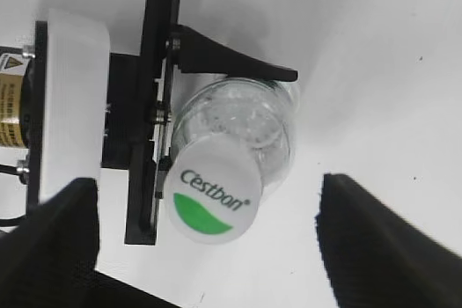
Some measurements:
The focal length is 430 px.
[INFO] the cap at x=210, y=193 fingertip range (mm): 14
